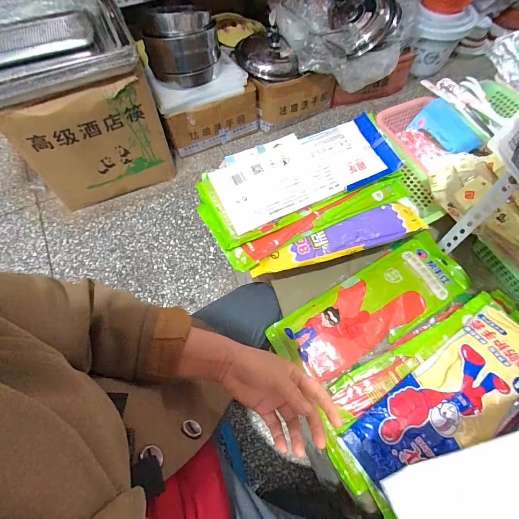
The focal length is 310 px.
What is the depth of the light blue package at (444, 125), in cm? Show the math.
Opposite edges: (419, 111), (481, 146)
Physical size ≈ 19.1 cm
Size in the image = √((481 − 419)² + (146 − 111)²) = 71 px
Depth = focal length × physical size ÷ size in the image = 310 × 19.1 ÷ 71 = 83.4 cm
